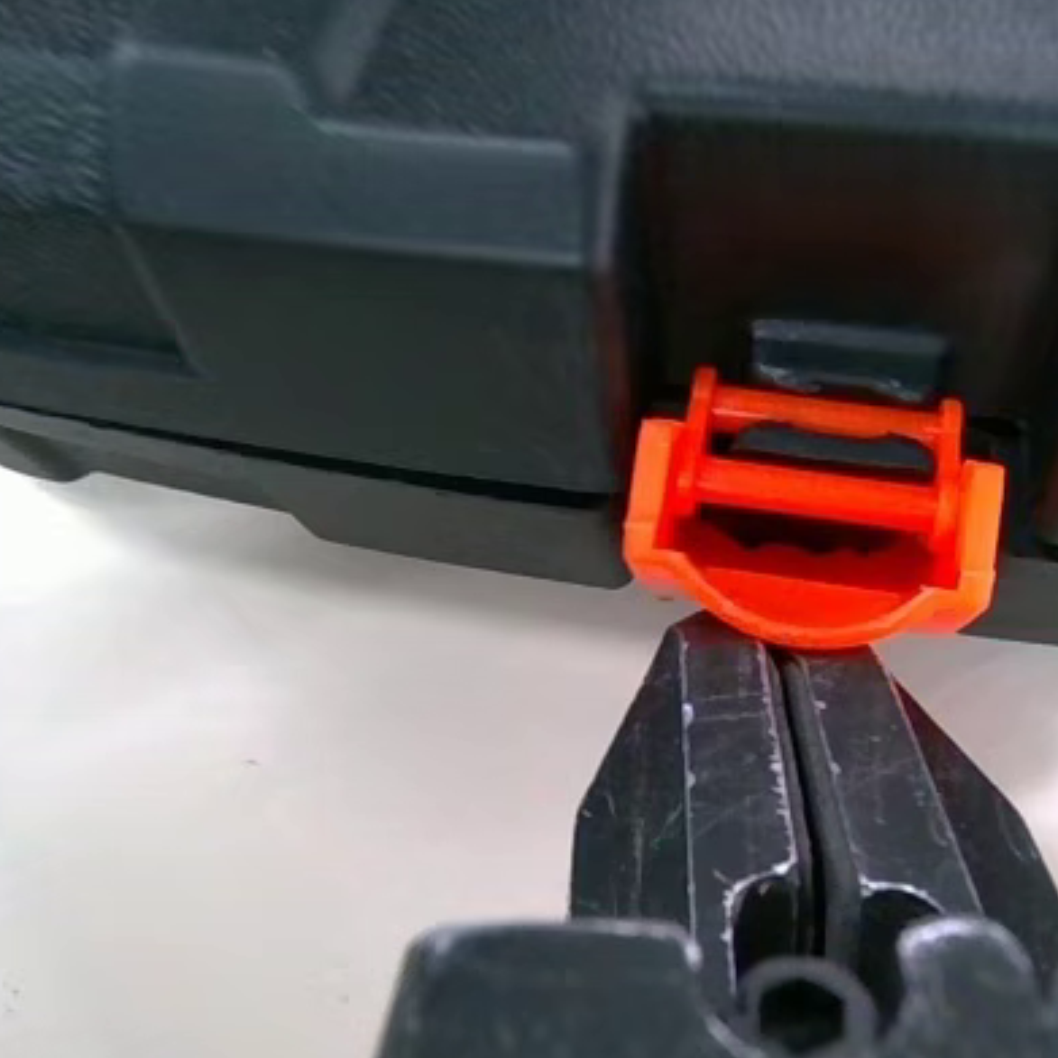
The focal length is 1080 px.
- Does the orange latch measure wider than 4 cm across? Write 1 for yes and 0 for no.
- 0
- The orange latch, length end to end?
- 2.6 cm
